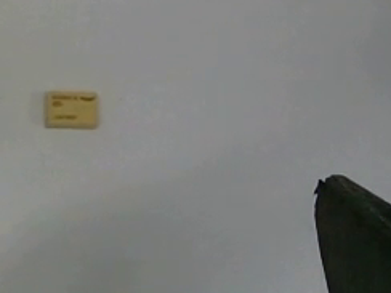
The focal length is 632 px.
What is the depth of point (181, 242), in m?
0.410
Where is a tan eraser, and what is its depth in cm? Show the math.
Pixel: (71, 107)
Endpoints: (44, 110), (98, 110)
Apparent span = 98 − 44 = 54 px
Physical span ≈ 3.4 cm
Distance from the camera = focal length × physical span / apparent span = 632 × 3.4 / 54 = 39.8 cm
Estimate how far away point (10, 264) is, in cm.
37.1
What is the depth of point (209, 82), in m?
0.449
